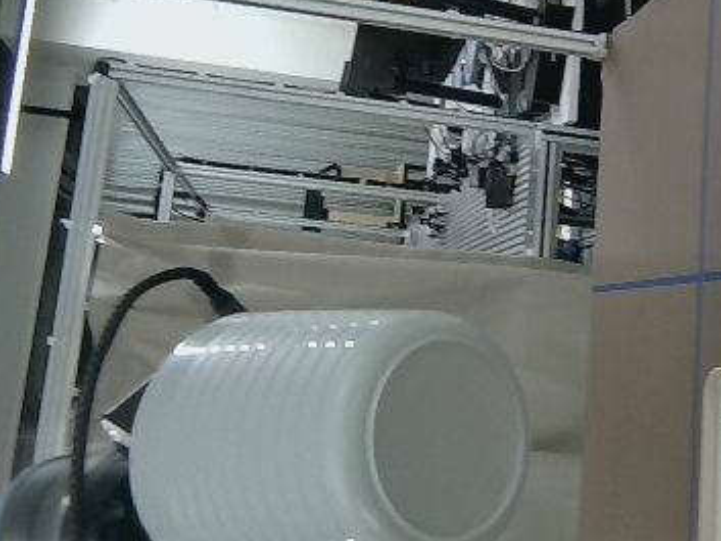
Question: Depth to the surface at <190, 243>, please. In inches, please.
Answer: I'd estimate 77.6 inches.

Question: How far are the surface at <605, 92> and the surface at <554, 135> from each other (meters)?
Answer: Approximately 0.623 meters.

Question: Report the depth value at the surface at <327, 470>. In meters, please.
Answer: Around 0.296 meters.

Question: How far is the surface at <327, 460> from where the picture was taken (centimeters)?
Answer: It's roughly 29.6 centimeters from the lens.

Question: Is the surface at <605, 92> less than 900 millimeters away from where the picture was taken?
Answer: Nope

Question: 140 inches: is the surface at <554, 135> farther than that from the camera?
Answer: Nope

